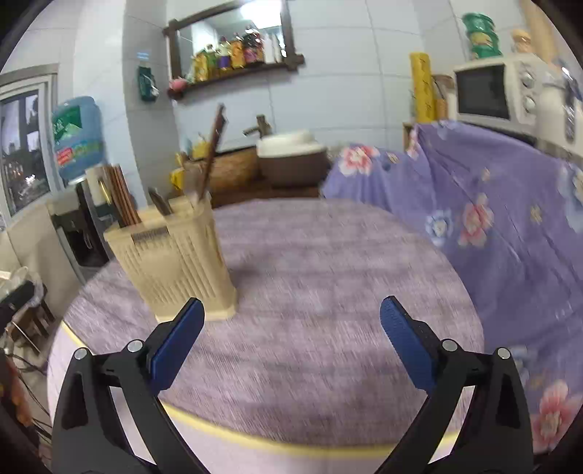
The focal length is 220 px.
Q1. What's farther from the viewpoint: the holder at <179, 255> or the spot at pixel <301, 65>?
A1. the spot at pixel <301, 65>

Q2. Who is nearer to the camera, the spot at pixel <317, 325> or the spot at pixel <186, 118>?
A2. the spot at pixel <317, 325>

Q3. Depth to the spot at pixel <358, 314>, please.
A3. 258 millimeters

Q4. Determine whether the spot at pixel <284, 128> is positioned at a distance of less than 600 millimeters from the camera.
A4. no

